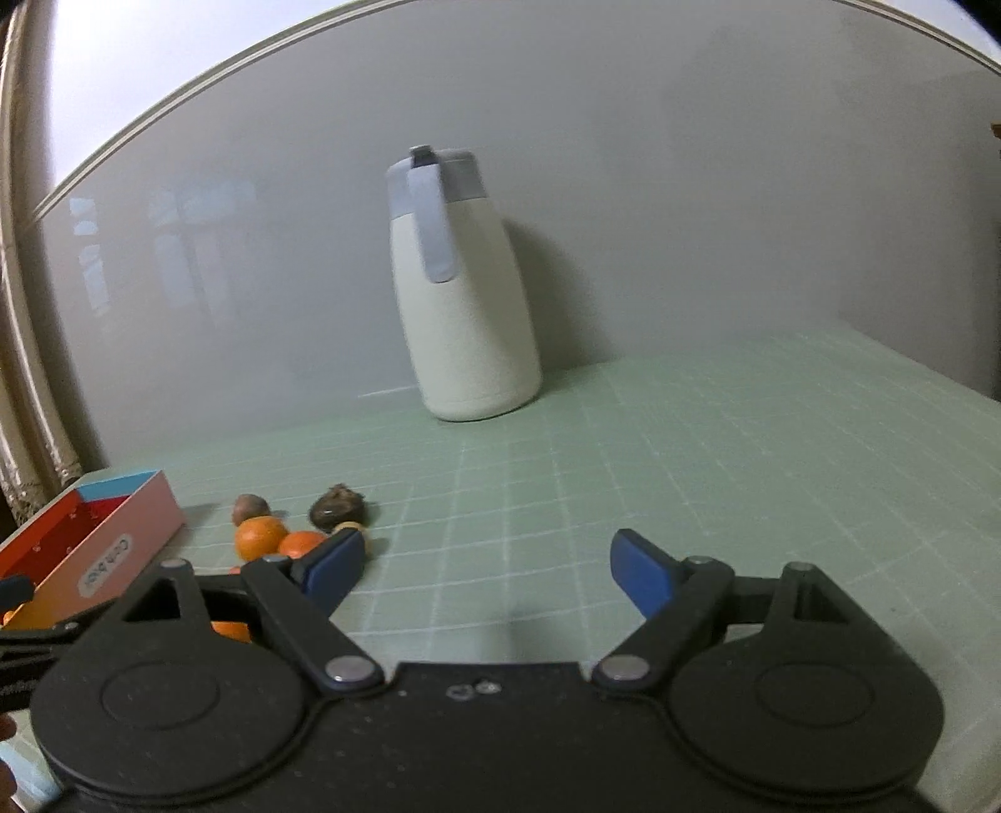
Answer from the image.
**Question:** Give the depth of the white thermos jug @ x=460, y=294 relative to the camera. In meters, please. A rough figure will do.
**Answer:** Approx. 0.40 m

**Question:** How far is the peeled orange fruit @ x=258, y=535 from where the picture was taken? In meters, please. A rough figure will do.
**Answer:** Approx. 0.27 m

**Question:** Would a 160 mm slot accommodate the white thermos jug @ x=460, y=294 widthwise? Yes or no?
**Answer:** Yes

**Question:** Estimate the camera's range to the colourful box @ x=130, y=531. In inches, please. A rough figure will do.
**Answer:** Approx. 12 in

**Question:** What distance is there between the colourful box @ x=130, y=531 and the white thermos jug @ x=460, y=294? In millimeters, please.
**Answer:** Approx. 358 mm

